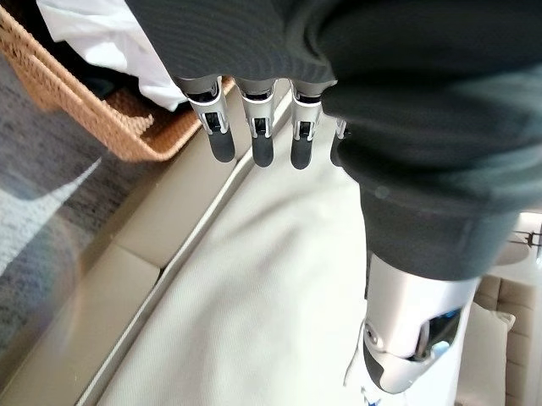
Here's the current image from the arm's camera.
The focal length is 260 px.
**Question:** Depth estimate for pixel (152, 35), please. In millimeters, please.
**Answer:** About 74 millimeters from the camera.

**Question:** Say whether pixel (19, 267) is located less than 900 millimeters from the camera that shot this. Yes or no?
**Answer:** Yes

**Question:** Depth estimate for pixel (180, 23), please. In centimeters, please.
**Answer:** I'd say 6.5 centimeters.

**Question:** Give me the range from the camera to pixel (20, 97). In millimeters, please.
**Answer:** Maybe 411 millimeters.

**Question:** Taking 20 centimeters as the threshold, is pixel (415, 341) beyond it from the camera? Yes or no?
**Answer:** No

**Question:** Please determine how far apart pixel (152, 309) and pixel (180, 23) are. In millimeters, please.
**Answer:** roughly 360 millimeters

